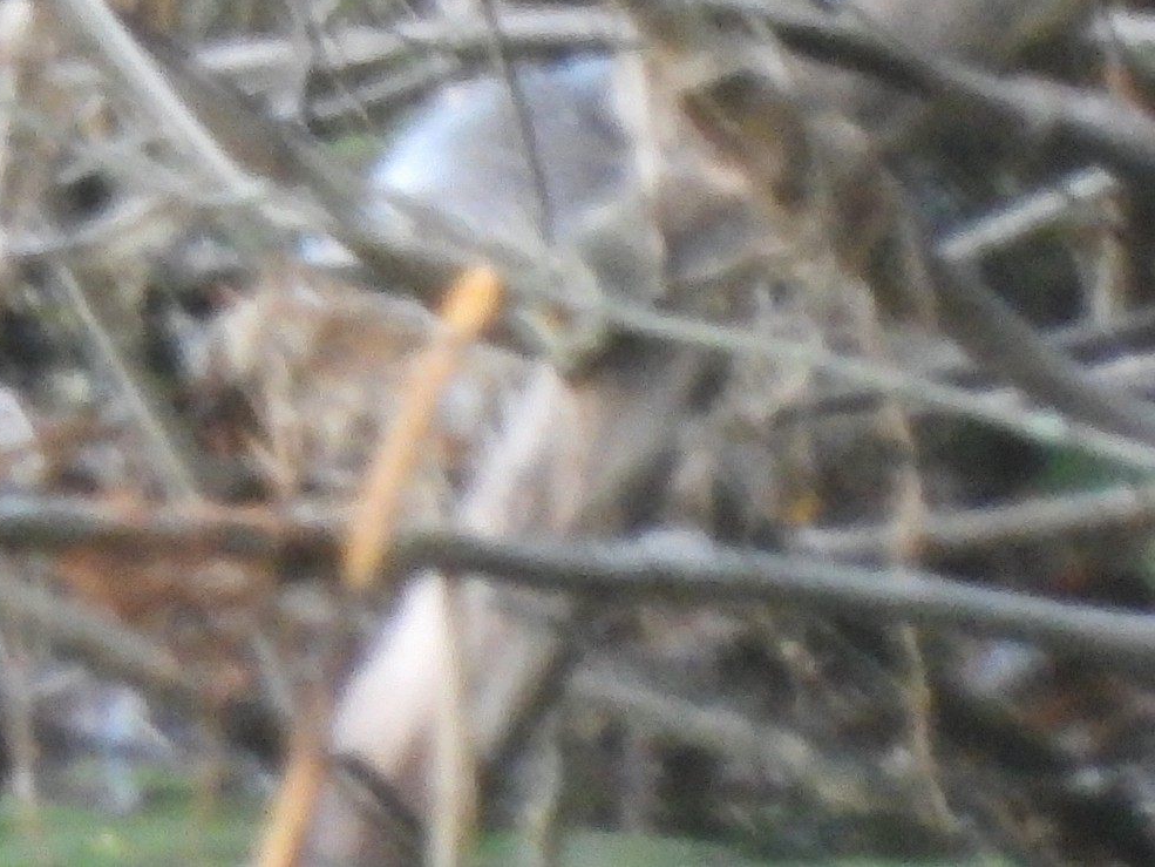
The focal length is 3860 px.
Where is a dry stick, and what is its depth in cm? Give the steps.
Location: (416, 422)
Edges: (346, 583), (484, 268)
Size in pixels = sqrt((484 - 346)^2 + (583 - 268)^2) = 344 px
Real size: about 8.0 cm
Depth = focal length * real size / size in pixels = 3860 * 8.0 / 344 = 89.8 cm
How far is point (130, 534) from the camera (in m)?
0.860
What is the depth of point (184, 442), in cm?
127.6
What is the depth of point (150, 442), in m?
1.277
